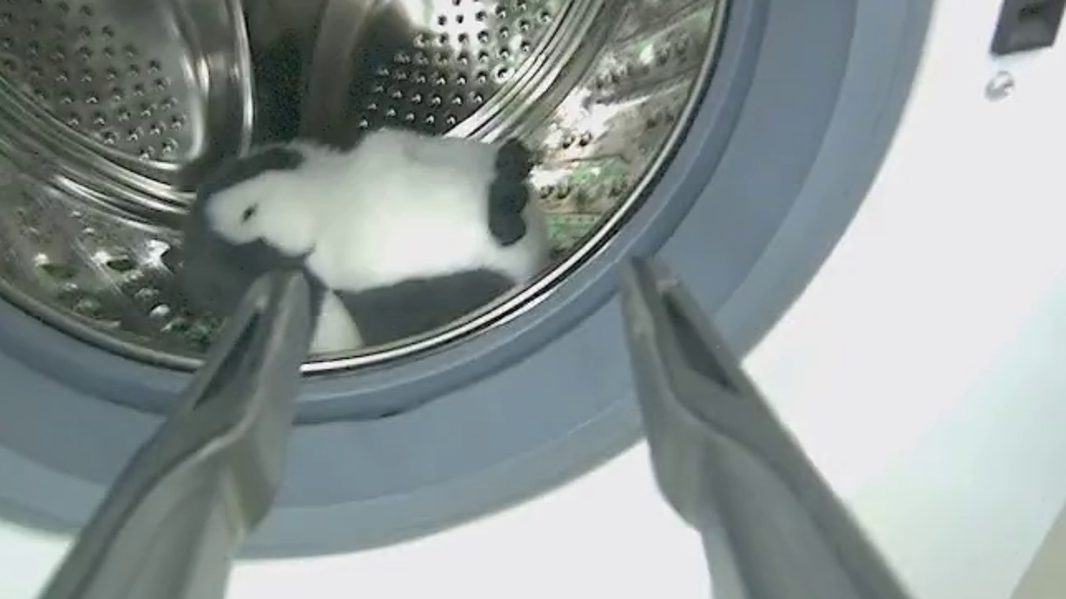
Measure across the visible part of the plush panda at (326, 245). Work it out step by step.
Physical size: about 20.4 cm
Edge pixels: (182, 266), (541, 215)
Apparent size = sqrt((541 - 182)^2 + (266 - 215)^2) = 363 px
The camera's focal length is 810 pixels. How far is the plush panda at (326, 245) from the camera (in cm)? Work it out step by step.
Distance = focal length * physical size / apparent size = 810 * 20.4 / 363 = 45.5 cm
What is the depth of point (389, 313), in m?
0.429
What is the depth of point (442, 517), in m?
0.306
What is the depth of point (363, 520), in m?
0.298
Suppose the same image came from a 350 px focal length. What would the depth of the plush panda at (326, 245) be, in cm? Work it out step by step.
Distance = focal length * physical size / apparent size = 350 * 20.4 / 363 = 19.7 cm
